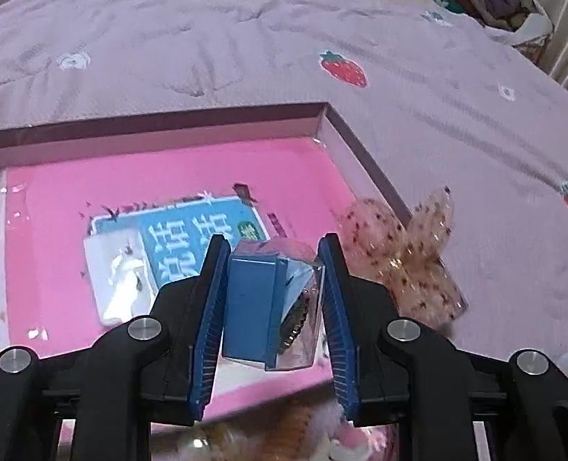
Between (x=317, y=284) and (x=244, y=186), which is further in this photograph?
(x=244, y=186)

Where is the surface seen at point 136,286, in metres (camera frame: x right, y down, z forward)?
(-0.089, 0.037, 0.253)

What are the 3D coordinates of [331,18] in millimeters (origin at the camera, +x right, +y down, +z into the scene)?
(72, -306, 567)

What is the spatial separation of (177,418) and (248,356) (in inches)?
1.62

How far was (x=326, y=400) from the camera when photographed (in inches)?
10.09

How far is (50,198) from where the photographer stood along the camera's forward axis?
11.25 inches

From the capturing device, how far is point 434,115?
18.42 inches

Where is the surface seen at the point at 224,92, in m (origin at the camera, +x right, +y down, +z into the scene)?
(-0.059, -0.136, 0.405)

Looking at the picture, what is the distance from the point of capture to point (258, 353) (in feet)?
0.36

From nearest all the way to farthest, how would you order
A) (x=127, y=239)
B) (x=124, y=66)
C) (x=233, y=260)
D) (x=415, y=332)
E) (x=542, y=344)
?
1. (x=415, y=332)
2. (x=233, y=260)
3. (x=127, y=239)
4. (x=542, y=344)
5. (x=124, y=66)

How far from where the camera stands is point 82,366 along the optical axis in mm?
74

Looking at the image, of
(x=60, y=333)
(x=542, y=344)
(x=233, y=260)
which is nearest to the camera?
(x=233, y=260)

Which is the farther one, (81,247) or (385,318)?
(81,247)

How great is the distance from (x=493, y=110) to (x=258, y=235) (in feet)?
1.31

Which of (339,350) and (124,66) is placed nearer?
(339,350)

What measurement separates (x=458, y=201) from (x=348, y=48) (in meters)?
0.26

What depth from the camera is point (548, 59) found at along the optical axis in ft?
4.75

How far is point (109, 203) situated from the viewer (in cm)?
29.9

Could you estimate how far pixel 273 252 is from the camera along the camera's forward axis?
111 millimetres

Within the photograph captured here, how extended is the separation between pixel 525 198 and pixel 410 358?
1.422 feet

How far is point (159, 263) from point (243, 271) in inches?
7.42

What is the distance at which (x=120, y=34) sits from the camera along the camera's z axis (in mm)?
418

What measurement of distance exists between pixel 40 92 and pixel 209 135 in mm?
169
